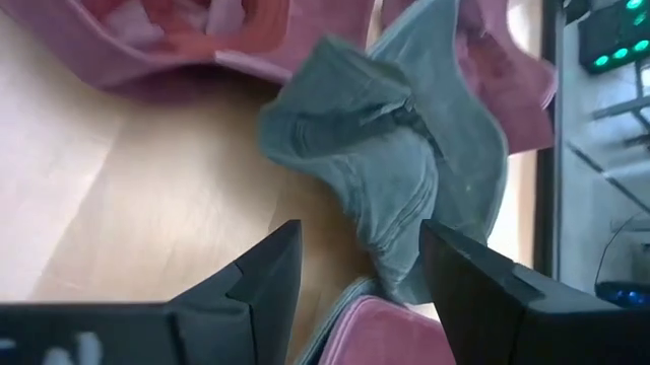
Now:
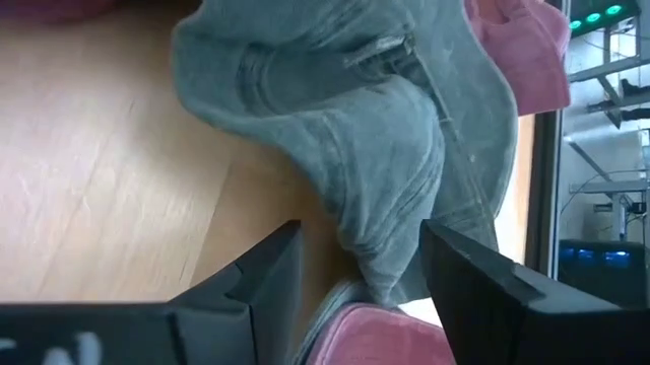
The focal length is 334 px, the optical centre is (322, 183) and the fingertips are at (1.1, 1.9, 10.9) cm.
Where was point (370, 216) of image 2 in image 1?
[378, 223]
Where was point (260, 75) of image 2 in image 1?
[305, 133]
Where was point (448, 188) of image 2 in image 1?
[446, 212]
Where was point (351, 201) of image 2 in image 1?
[364, 212]
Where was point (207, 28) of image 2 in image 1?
[276, 111]
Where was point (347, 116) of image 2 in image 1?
[360, 159]
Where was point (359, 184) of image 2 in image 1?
[369, 200]
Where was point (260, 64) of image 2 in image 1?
[305, 127]
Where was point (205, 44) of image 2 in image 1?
[275, 117]
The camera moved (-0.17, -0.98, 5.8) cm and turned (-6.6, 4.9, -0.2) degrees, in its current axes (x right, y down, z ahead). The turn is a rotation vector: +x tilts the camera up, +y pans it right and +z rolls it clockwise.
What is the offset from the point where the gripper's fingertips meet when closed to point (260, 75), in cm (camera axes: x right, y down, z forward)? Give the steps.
In image 1: (305, 133)
Lens distortion: small
Corrected for the turn = (305, 133) rotated by (6.6, -4.9, 0.2) degrees = (276, 92)
Shift in y = 92 - 75 = 17 px
Pixels from centre = 92 - 183 = -91 px
Depth = (focal length × move down - pixels from centre × move ahead) / shift = (334 × (-0.98) - (-91) × 5.8) / 17 = (-327.32 - (-527.8)) / 17 = 200.48 / 17 = 11.8 cm
Right of the camera = (x - centre x) × depth / focal length = (260 - 322) × 11.8 / 334 = -2.2 cm
Down from the camera = (y - centre y) × depth / focal length = (75 - 183) × 11.8 / 334 = -3.8 cm
Offset = (right, down, depth) - fingertips = (-2.2, -3.8, 11.8) - (1.1, 1.9, 10.9) = (-3.3, -5.7, 0.9) cm
Between the fingers? no
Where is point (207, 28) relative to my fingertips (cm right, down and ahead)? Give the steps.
In image 1: (276, 111)
Lens distortion: small
Corrected for the turn = (276, 111) rotated by (6.6, -4.9, 0.2) degrees = (245, 68)
Shift in y = 68 - 28 = 40 px
Pixels from centre = 68 - 183 = -115 px
Depth = (focal length × move down - pixels from centre × move ahead) / shift = (334 × (-0.98) - (-115) × 5.8) / 40 = (-327.32 - (-667)) / 40 = 339.68 / 40 = 8.5 cm
Right of the camera = (x - centre x) × depth / focal length = (207 - 322) × 8.5 / 334 = -2.9 cm
Down from the camera = (y - centre y) × depth / focal length = (28 - 183) × 8.5 / 334 = -3.9 cm
Offset = (right, down, depth) - fingertips = (-2.9, -3.9, 8.5) - (1.1, 1.9, 10.9) = (-4.0, -5.8, -2.4) cm
Between the fingers? no
